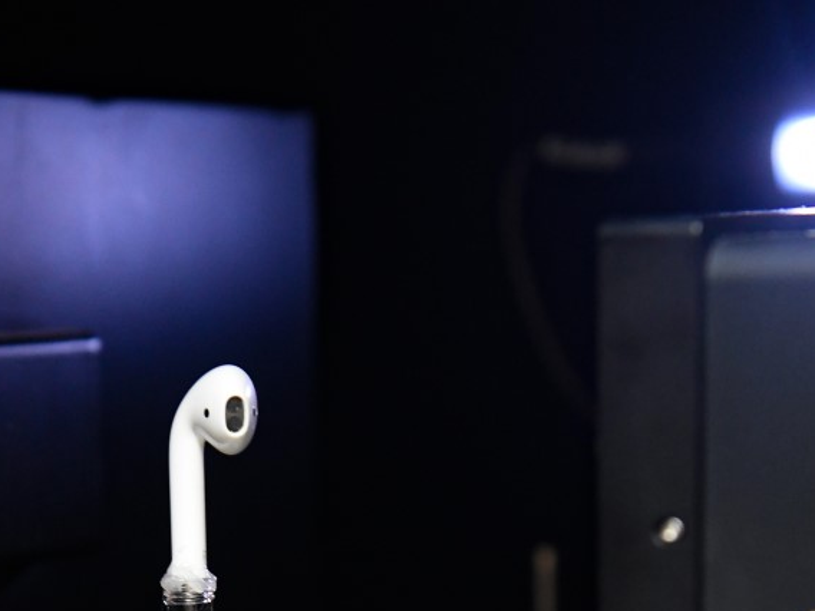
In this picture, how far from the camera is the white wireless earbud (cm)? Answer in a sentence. Seen from the camera, the white wireless earbud lies at a depth of 61.5 centimetres.
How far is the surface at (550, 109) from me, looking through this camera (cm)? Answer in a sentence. The distance between the lens and the surface at (550, 109) is 88.2 centimetres.
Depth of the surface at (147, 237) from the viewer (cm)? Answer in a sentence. The surface at (147, 237) has a depth from the camera of 81.2 centimetres.
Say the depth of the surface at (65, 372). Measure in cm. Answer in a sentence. Looking through the camera, the surface at (65, 372) is about 76.2 centimetres away.
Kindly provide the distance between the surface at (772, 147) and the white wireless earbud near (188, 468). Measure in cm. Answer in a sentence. The distance from the surface at (772, 147) to the white wireless earbud near (188, 468) is 28.6 centimetres.
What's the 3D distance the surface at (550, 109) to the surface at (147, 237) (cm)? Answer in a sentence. A string stretched from the surface at (550, 109) to the surface at (147, 237) would measure 12.2 centimetres.
